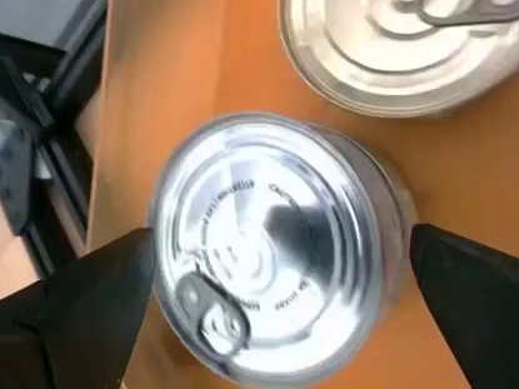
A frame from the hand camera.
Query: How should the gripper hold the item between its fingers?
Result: Grip it firmly around its sides and keep clear of the ring on its lid.
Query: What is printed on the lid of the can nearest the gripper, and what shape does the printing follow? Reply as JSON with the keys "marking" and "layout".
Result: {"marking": "small dark lettering, including the word CAUTION", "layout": "curved around the lid in a ring"}
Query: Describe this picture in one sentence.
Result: Two metal cans with pull-tab lids stand on an orange-brown surface, with one of them between a gripper's dark fingers.
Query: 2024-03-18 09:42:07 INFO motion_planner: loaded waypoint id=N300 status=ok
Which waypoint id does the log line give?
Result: The log line gives the waypoint id N300.
